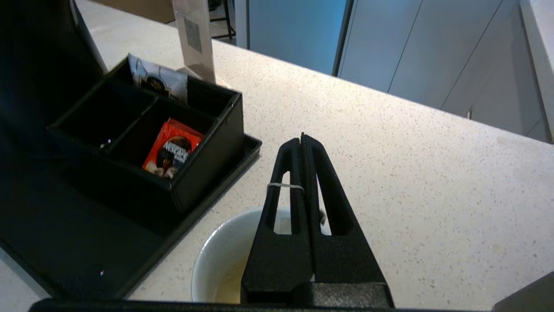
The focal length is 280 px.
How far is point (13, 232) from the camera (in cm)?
26.7
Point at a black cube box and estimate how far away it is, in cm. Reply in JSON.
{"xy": [104, 132], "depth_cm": 33.5}
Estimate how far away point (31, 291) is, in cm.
23.1
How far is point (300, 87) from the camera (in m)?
0.466
